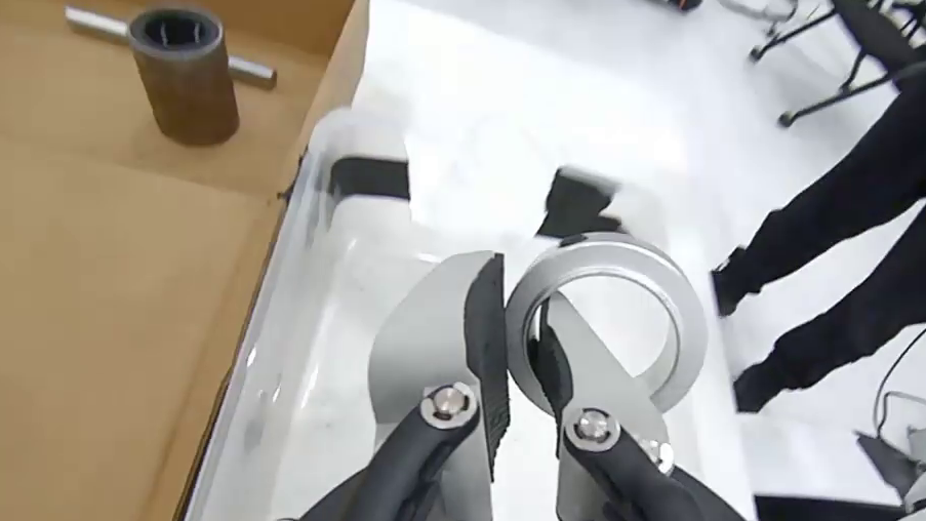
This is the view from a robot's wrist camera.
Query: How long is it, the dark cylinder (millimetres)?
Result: Roughly 83 millimeters.
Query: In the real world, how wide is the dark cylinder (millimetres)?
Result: About 49 millimeters, judging by the image.
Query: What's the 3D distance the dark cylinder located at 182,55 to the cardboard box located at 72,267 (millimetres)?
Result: Best guess: 141 millimeters.
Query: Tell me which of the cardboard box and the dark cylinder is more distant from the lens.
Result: The dark cylinder is the more distant one.
